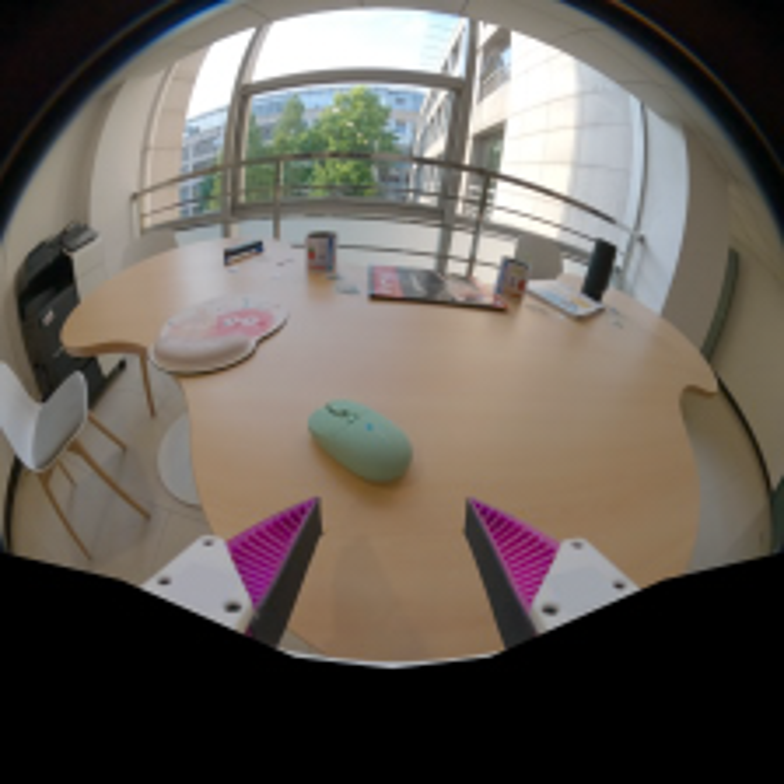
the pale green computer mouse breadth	5 centimetres
